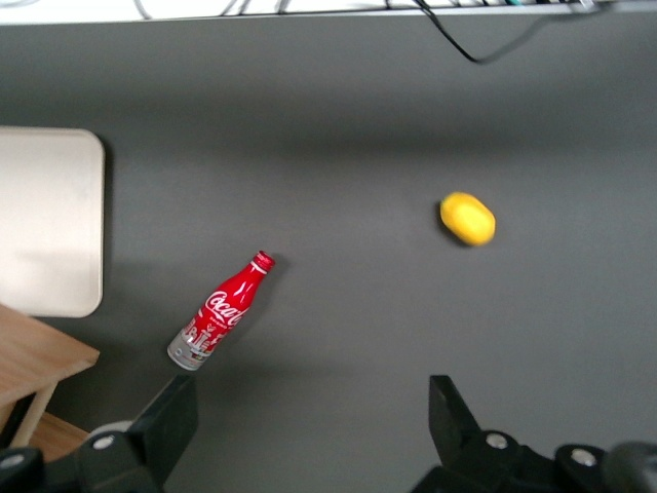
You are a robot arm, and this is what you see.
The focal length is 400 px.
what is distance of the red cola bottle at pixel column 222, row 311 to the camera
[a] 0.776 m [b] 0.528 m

b

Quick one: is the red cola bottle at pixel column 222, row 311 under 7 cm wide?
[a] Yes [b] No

a

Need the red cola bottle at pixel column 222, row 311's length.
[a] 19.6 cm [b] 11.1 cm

a

